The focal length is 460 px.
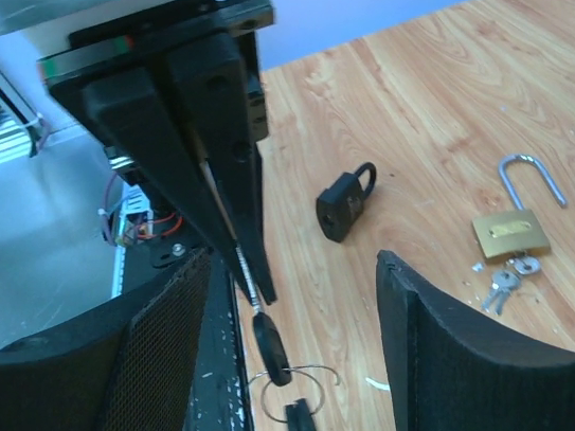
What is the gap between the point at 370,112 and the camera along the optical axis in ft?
1.963

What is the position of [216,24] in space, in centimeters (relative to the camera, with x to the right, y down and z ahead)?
(-2.3, -6.2, 14.7)

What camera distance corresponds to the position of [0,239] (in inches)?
24.89

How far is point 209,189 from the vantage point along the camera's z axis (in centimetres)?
18.4

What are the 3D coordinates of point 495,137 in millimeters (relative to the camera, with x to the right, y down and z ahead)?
(237, -89, 504)

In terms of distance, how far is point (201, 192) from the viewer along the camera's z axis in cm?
18.0

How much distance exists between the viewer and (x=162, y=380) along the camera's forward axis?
0.105 m

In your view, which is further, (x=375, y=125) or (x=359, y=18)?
(x=359, y=18)

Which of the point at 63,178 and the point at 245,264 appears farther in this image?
the point at 63,178

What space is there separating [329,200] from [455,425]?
365 millimetres

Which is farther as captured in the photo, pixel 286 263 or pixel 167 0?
pixel 286 263

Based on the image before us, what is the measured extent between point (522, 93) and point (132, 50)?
530mm

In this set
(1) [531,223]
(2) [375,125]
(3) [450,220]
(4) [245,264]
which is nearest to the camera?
(4) [245,264]

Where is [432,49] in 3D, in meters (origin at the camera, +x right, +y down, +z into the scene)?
(0.216, -0.247, 0.657)

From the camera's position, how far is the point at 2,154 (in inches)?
31.51

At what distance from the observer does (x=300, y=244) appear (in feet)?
1.583

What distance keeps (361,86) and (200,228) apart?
513mm

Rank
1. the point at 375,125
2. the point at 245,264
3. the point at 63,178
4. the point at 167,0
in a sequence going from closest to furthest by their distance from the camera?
the point at 167,0 → the point at 245,264 → the point at 375,125 → the point at 63,178

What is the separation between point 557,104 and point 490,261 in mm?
246

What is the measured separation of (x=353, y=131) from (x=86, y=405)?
0.541 m

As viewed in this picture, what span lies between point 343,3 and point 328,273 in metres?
0.496

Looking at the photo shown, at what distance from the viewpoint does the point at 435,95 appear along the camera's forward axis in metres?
0.584

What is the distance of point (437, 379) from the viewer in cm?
7.9
